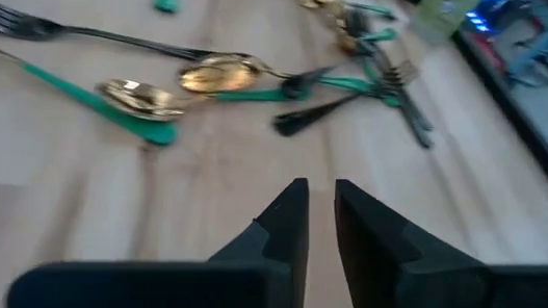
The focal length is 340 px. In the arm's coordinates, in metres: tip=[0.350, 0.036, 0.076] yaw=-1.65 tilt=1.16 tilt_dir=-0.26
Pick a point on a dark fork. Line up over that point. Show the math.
Dark fork: at (9, 22)
Spot straight below the gripper: (241, 291)
Offset right in the picture: about -0.171 m
Offset up in the picture: about 0.138 m
Picture right, in the arm's axes = (cos(yaw), sin(yaw)) = (cos(-1.65), sin(-1.65)) = (-0.079, -0.997)
Picture up, in the arm's axes = (-sin(yaw), cos(yaw)) = (0.997, -0.079)
Move = offset right * picture right + offset up * picture up = -0.171 * (-0.079, -0.997) + 0.138 * (0.997, -0.079) = (0.151, 0.160) m
Target = tip + move = (0.350, 0.036) + (0.151, 0.160) = (0.501, 0.196) m
Distance to move = sqrt(0.151^2 + 0.160^2) = 0.220 m
Lined up before moving (within 0.02 m)? 0.220 >= 0.02, so no
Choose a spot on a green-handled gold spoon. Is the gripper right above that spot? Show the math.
Green-handled gold spoon: at (158, 132)
Spot straight below the gripper: (241, 291)
Offset right in the picture: about -0.065 m
Offset up in the picture: about 0.083 m
Picture right, in the arm's axes = (cos(yaw), sin(yaw)) = (cos(-1.65), sin(-1.65)) = (-0.079, -0.997)
Picture up, in the arm's axes = (-sin(yaw), cos(yaw)) = (0.997, -0.079)
Move = offset right * picture right + offset up * picture up = -0.065 * (-0.079, -0.997) + 0.083 * (0.997, -0.079) = (0.088, 0.058) m
Target = tip + move = (0.350, 0.036) + (0.088, 0.058) = (0.438, 0.094) m
Distance to move = sqrt(0.088^2 + 0.058^2) = 0.105 m
Lined up (within 0.02 m)? 0.105 >= 0.02, so no
